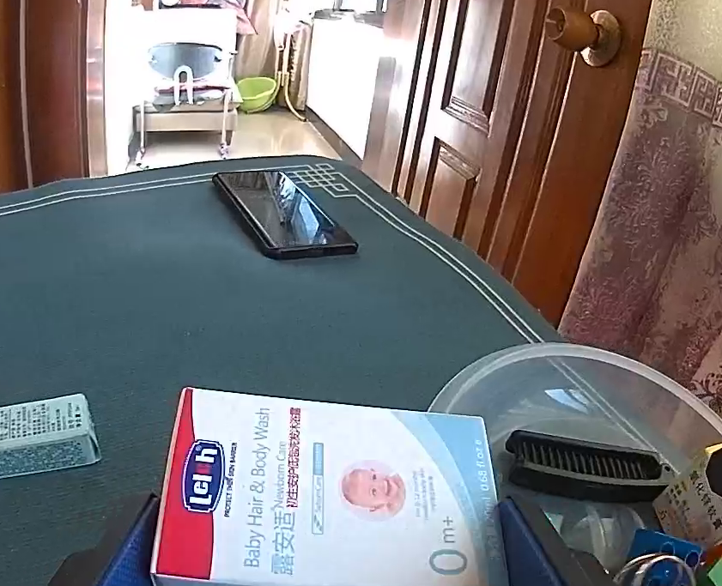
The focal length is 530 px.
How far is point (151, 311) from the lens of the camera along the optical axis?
1.013 ft

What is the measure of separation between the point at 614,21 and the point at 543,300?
372 millimetres

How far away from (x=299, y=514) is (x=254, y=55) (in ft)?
15.611

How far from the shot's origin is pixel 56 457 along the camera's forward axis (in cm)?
19.7

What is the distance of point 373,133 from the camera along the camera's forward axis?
140.1 cm

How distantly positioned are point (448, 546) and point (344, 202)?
0.427 m

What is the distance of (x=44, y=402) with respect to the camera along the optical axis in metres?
0.204

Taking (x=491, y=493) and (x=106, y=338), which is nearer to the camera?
(x=491, y=493)

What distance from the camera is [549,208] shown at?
65.8 cm

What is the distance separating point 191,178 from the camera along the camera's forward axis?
1.617 feet

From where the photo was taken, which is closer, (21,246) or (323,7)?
(21,246)

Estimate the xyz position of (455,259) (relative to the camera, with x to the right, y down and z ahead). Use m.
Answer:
(0.078, -0.029, 0.435)

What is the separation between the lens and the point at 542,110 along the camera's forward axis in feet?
2.173

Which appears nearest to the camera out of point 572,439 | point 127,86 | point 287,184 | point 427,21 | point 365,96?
point 572,439

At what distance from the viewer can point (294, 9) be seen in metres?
4.011

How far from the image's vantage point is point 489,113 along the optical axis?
0.798 meters

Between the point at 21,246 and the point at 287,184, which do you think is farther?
the point at 287,184

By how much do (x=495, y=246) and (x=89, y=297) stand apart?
615 millimetres

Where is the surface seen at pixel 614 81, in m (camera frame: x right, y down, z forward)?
(0.289, -0.249, 0.522)

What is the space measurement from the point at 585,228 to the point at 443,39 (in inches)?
21.13

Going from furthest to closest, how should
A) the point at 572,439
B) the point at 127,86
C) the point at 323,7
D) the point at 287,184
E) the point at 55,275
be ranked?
1. the point at 323,7
2. the point at 127,86
3. the point at 287,184
4. the point at 55,275
5. the point at 572,439

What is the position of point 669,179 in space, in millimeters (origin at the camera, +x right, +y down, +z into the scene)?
(315, -125, 469)
